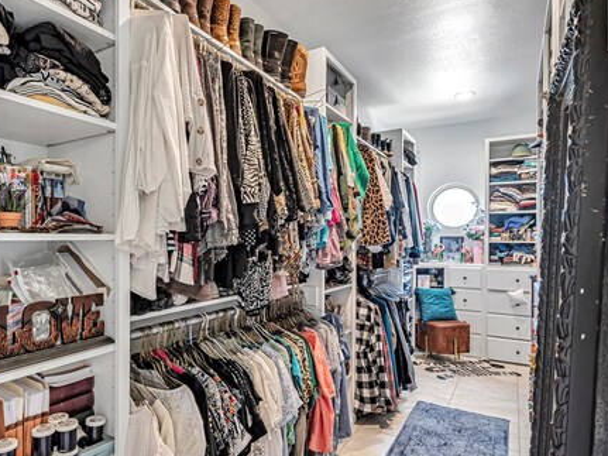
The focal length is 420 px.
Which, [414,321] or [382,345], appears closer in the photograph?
[382,345]

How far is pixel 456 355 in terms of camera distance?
4.74m

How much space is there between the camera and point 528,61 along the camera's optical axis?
3678 millimetres

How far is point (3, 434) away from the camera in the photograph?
3.35 ft

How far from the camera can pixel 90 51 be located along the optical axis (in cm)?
119

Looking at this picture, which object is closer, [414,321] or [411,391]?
[411,391]

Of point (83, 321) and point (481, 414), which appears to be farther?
point (481, 414)

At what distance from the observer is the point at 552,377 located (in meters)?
0.80

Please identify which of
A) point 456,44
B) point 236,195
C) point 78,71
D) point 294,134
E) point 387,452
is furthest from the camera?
point 456,44

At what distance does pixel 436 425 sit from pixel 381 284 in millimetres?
1126

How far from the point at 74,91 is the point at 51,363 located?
748mm

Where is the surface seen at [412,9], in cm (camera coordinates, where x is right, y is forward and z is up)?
(66, 274, 137)

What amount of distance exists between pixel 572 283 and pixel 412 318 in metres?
4.29

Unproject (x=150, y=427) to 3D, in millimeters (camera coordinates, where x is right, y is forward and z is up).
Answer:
(-475, 1241, -609)

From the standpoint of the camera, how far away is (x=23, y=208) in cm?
110

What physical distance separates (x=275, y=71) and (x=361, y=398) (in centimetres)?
227

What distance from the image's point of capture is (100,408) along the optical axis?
125 centimetres

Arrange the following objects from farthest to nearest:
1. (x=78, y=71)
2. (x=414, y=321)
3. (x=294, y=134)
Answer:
(x=414, y=321) > (x=294, y=134) > (x=78, y=71)

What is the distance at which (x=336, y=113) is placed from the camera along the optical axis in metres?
2.73

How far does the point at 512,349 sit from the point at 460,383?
103cm

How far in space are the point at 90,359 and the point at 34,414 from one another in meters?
0.22

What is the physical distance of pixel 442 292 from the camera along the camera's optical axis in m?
4.78

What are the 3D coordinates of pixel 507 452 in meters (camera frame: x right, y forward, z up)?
(1.25, 2.82, -1.40)
